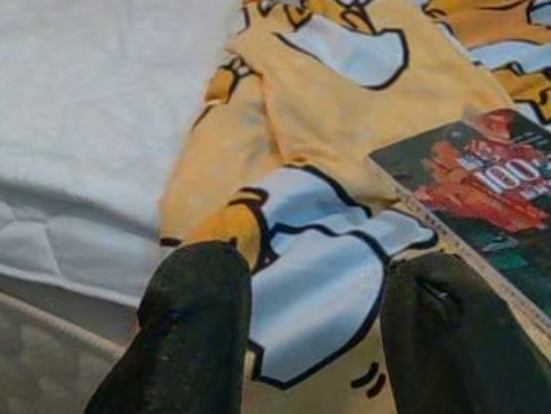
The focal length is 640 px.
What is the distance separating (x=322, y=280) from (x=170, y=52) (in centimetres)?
44.8

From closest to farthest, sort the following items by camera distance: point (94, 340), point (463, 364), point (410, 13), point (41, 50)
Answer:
1. point (463, 364)
2. point (94, 340)
3. point (410, 13)
4. point (41, 50)

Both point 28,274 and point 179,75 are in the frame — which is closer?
point 28,274

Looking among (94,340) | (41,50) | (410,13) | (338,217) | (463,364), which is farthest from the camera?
(41,50)

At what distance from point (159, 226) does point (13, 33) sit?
0.501 metres

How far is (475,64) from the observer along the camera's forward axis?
55.1 cm

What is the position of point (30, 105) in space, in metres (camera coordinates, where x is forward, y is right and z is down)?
(0.633, -0.246, -0.102)

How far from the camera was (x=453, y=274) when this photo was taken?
87 millimetres

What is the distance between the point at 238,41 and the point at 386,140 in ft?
0.631

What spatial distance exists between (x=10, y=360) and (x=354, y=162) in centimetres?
38.5

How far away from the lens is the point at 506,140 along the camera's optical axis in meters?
0.462

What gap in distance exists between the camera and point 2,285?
21.39 inches

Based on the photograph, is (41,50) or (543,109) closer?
(543,109)

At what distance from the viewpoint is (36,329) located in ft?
1.769

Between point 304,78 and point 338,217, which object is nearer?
point 338,217

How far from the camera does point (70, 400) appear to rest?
568mm

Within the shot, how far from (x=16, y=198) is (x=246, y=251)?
252mm

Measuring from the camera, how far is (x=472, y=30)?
2.206 feet

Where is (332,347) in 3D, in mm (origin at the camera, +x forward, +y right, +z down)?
(355, 32, 80)

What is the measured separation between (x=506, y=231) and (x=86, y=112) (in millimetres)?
407

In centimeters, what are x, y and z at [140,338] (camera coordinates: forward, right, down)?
(7.6, -1.6, 1.6)

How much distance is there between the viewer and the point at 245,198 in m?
0.403

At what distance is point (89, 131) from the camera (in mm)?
578
